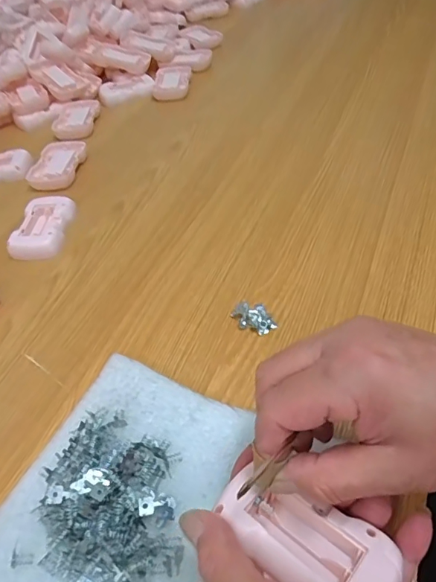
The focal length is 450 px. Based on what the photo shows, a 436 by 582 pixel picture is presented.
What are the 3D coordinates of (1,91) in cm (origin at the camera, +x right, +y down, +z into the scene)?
(-33.1, -30.4, 69.1)

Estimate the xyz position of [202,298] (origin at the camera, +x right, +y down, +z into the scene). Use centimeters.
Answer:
(-1.4, 0.7, 40.1)

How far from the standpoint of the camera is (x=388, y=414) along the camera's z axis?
0.603ft

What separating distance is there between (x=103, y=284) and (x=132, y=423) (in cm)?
15.8

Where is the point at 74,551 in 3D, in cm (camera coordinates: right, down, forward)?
(-8.0, 14.4, 25.0)

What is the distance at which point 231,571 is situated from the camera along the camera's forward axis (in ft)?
0.603

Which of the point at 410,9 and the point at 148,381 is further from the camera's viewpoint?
the point at 410,9

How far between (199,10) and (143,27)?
0.173 metres

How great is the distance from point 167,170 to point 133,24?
0.455 metres

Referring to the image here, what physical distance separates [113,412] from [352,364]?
0.614 ft

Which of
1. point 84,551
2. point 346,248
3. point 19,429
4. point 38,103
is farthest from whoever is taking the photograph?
point 38,103

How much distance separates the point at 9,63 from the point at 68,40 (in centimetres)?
10.4

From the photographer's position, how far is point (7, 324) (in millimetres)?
400

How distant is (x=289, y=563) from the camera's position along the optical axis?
20.1cm

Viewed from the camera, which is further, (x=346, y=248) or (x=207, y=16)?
(x=207, y=16)

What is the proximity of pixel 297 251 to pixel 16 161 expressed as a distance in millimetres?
393

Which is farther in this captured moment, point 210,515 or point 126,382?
point 126,382

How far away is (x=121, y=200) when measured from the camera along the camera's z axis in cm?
52.1

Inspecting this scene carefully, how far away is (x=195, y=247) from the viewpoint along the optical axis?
0.453m

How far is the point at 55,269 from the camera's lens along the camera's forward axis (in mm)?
446

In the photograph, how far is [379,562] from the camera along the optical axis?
0.659 ft

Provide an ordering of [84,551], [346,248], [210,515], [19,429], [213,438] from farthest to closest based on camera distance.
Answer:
[346,248], [19,429], [213,438], [84,551], [210,515]

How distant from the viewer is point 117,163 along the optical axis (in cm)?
58.1
